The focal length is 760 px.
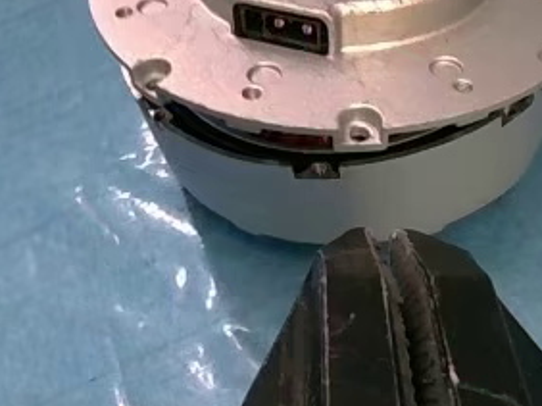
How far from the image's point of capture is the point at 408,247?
8.9cm

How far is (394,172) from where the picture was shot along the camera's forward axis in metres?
0.117

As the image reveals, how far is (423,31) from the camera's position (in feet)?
0.414

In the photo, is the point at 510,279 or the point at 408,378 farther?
the point at 510,279

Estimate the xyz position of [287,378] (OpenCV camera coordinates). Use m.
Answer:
(0.001, 0.016, 0.070)

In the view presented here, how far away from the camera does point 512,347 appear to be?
0.234ft

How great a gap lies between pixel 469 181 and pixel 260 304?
0.054 meters

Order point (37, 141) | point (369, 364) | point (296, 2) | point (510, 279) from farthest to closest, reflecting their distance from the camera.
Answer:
point (37, 141) → point (510, 279) → point (296, 2) → point (369, 364)

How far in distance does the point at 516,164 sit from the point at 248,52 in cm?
5.0

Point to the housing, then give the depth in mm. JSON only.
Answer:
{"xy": [354, 164], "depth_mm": 118}

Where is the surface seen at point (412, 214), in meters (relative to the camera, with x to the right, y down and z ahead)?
(0.024, 0.002, 0.128)

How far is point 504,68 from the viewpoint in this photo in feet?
0.394

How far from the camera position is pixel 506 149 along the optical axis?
0.414 ft

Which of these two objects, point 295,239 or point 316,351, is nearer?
point 316,351

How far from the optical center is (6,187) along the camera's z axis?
191 millimetres

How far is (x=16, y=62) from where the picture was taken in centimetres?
21.7

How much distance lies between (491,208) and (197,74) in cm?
7.1

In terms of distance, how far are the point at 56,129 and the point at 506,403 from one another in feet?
0.518
